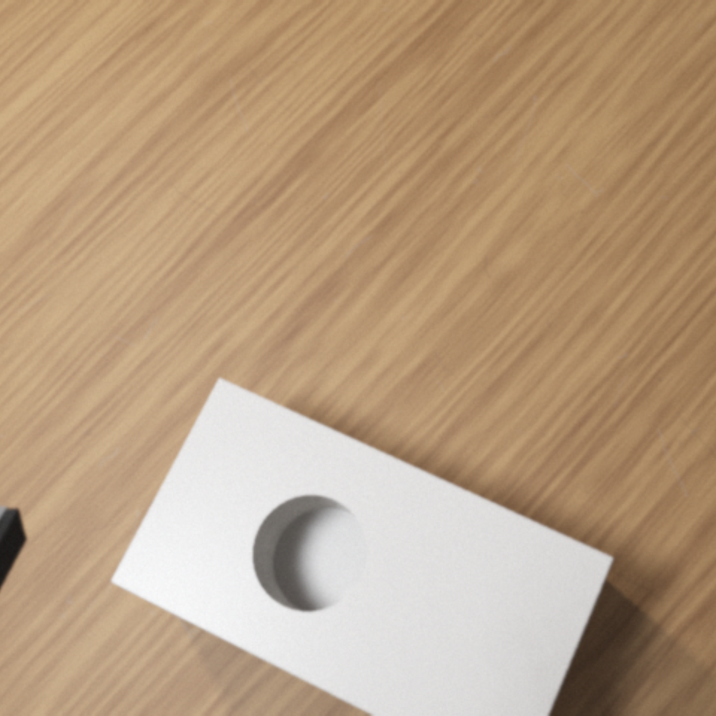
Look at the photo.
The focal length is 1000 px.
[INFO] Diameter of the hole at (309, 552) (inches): 1.5 inches
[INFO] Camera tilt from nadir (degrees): 18 degrees
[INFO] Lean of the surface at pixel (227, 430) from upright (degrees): 90 degrees
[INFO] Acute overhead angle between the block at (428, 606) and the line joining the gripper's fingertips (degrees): 24 degrees
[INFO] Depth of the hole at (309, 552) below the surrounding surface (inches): 1.3 inches
